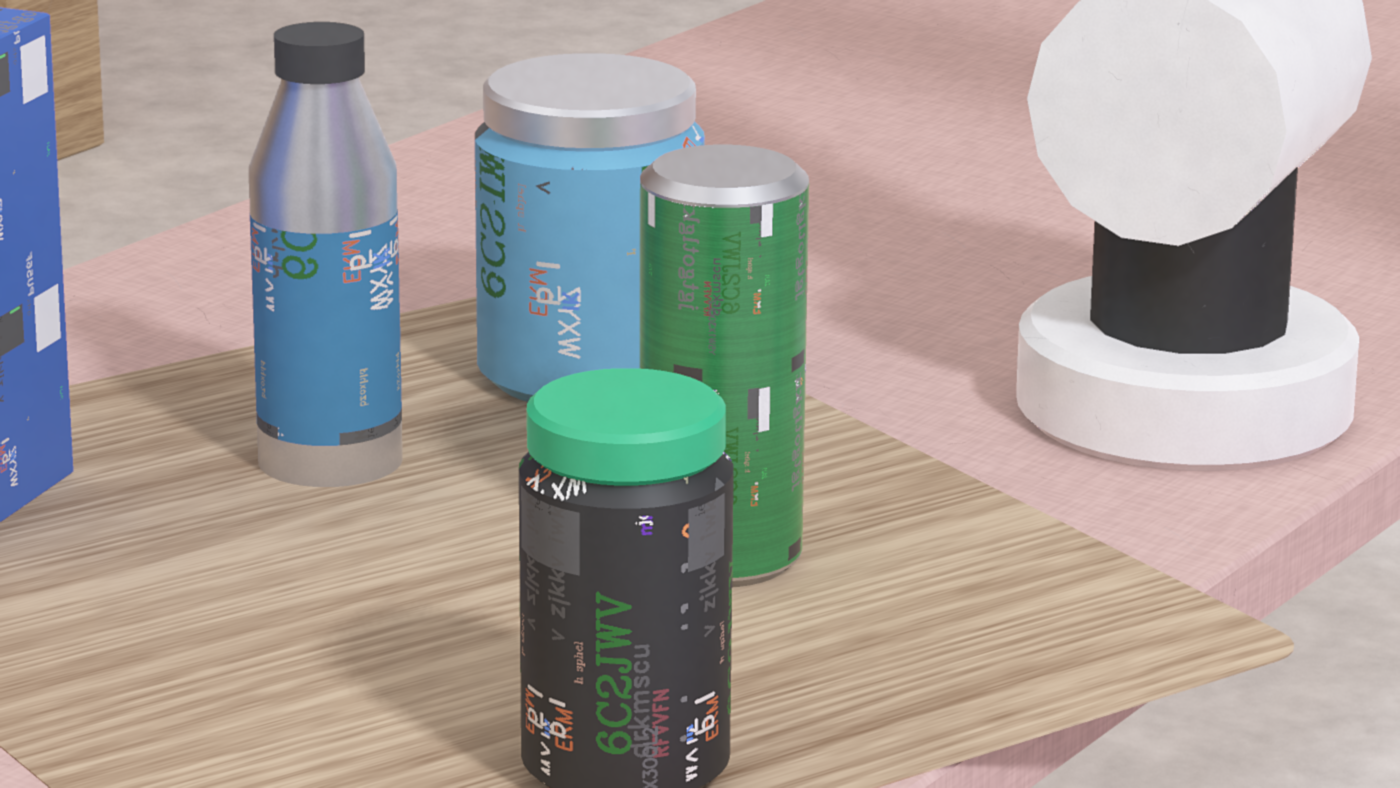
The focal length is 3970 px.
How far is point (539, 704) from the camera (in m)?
1.12
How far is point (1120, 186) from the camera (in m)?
1.35
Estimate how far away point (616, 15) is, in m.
4.64
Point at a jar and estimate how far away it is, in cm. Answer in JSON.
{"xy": [567, 210], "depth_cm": 138.1}
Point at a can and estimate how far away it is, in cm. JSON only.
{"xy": [735, 323], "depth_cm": 123.2}
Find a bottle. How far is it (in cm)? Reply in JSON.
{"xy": [325, 269], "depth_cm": 131.6}
